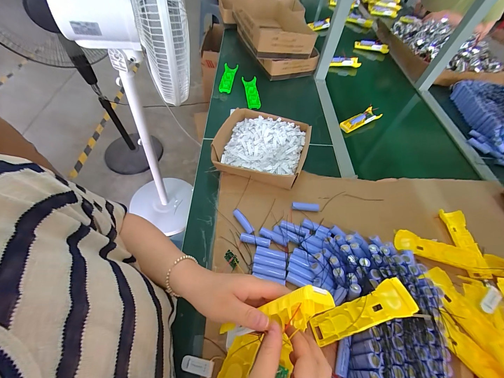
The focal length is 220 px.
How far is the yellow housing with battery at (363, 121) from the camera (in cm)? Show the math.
Endpoints: (345, 133), (381, 113)
True size ≈ 14.2 cm
Size in pixels = √((381 − 345)² + (133 − 113)²) = 41 px
Distance from the camera = focal length × true size / size in pixels = 220 × 14.2 / 41 = 76.2 cm
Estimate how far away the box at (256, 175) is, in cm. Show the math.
Endpoints: (215, 135), (305, 160)
True size ≈ 25.8 cm
Size in pixels = √((305 − 215)² + (160 − 135)²) = 93 px
Distance from the camera = focal length × true size / size in pixels = 220 × 25.8 / 93 = 61.0 cm
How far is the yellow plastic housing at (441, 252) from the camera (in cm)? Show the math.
Endpoints: (394, 237), (488, 266)
True size ≈ 22.0 cm
Size in pixels = √((488 − 394)² + (266 − 237)²) = 98 px
Distance from the camera = focal length × true size / size in pixels = 220 × 22.0 / 98 = 49.4 cm
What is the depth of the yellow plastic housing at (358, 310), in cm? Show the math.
Endpoints: (311, 328), (410, 294)
True size ≈ 16.9 cm
Size in pixels = √((410 − 311)² + (328 − 294)²) = 105 px
Distance from the camera = focal length × true size / size in pixels = 220 × 16.9 / 105 = 35.4 cm
